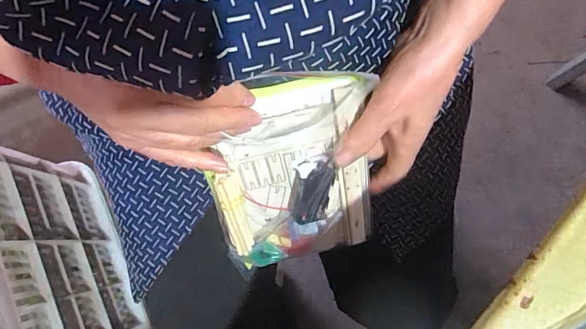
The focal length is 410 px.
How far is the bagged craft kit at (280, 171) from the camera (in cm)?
36.5
